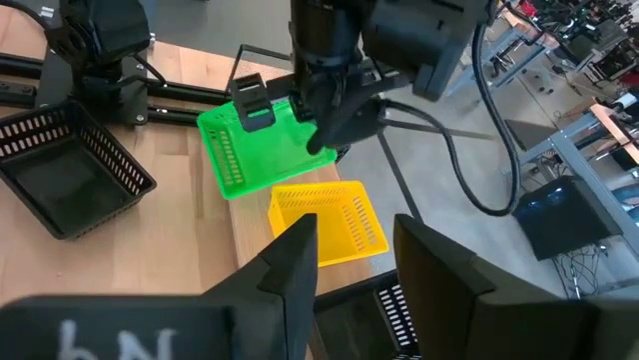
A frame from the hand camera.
Estimate the sideways and vertical offset of the yellow basket located at <351, 239> from the gripper's line of sight. Roughly is fine. 40 millimeters to the right and 200 millimeters down.
How far left or right should I steer the arm to line up with the black basket located at <78, 180>? Roughly is fine. 312 millimeters to the left.
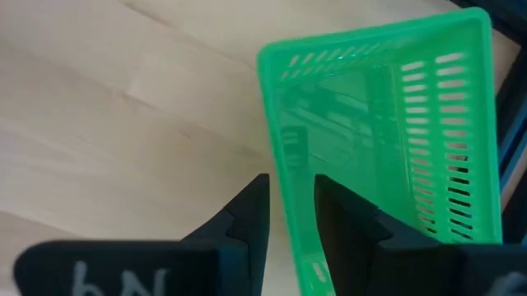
Estimate the sideways and vertical offset of the top green basket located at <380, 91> from the gripper's line of sight. Roughly is fine. 70 millimeters to the right and 27 millimeters up.
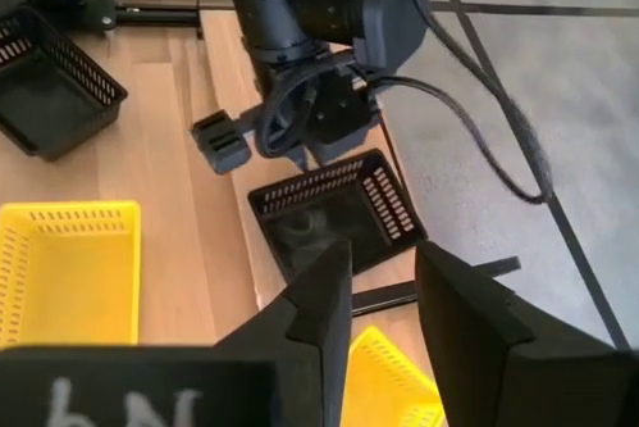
Estimate the sideways and vertical offset of the yellow basket located at <62, 286> from the gripper's line of sight. Roughly is fine. 275 millimeters to the left and 170 millimeters down.
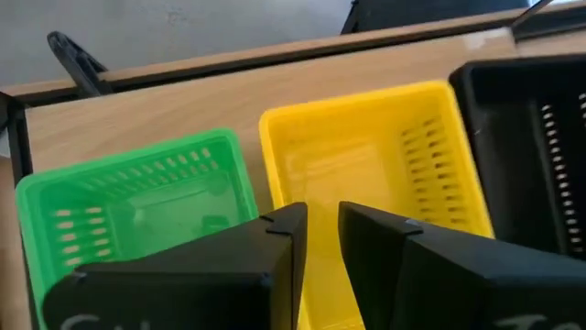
Estimate the sideways and vertical offset of the black basket located at <522, 94> from the gripper's line of sight. Roughly is fine. 183 millimeters to the right and 28 millimeters up.
